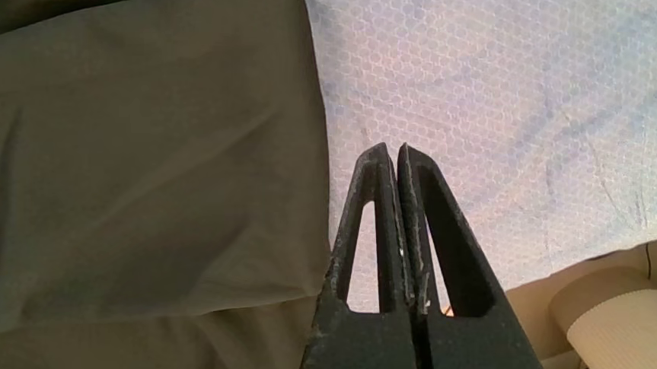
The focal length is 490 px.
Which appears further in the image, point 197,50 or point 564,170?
point 564,170

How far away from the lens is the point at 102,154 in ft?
0.954

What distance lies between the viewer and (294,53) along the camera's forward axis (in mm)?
272

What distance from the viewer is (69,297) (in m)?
0.336

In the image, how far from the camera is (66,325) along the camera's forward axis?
0.357 meters

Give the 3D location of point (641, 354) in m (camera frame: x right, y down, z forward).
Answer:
(0.709, 0.387, 1.091)

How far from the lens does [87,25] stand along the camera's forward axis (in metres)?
0.254

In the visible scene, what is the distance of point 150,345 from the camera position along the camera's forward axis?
372 millimetres

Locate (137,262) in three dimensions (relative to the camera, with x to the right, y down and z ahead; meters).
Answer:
(-0.124, 0.051, 0.326)

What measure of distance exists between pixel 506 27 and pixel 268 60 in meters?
0.158

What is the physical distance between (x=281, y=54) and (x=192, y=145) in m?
0.076

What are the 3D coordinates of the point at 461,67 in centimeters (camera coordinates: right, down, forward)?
(8.8, -7.8, 31.8)

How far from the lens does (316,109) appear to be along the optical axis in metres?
0.288

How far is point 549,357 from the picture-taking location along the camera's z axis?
1372 millimetres

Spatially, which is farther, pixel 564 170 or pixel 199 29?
pixel 564 170

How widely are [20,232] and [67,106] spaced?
0.307 ft

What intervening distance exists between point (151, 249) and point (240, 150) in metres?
0.091

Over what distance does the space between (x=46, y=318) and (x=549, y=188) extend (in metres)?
0.371

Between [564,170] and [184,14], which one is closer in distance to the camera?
[184,14]

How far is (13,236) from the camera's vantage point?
314 mm

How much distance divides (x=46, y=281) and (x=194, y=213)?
11.1 cm
